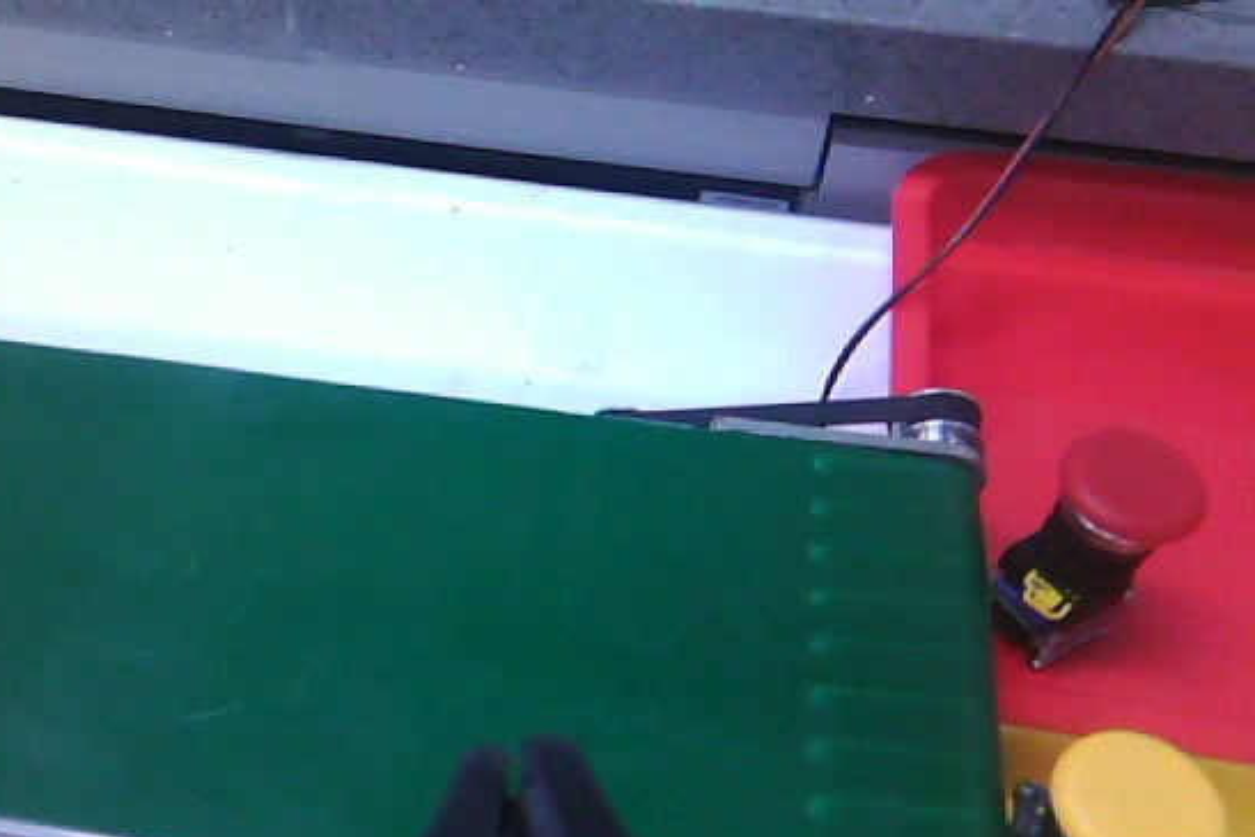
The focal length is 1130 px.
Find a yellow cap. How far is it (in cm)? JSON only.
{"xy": [1141, 815], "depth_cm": 25.7}
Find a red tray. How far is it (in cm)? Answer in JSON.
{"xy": [1095, 308], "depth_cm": 45.8}
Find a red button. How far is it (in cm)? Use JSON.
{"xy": [1125, 480], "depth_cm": 31.0}
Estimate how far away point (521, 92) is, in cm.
47.9
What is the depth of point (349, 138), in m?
0.518
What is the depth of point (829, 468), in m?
0.323
